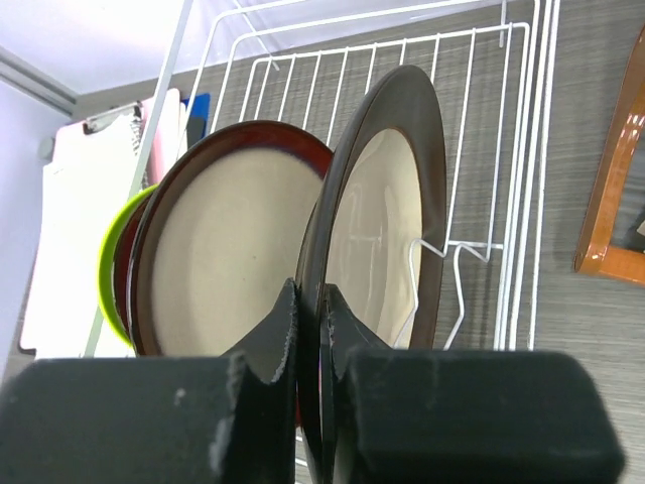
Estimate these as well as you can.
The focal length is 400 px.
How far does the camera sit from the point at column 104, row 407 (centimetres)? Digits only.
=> 3.1
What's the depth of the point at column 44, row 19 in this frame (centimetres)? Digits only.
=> 45.0
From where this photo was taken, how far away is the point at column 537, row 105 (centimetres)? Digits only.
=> 31.0
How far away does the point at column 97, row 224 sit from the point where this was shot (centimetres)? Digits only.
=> 47.3
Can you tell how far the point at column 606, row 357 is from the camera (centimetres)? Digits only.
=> 26.5
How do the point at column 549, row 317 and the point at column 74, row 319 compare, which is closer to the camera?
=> point at column 549, row 317
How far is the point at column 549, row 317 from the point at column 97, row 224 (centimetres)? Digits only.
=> 48.2
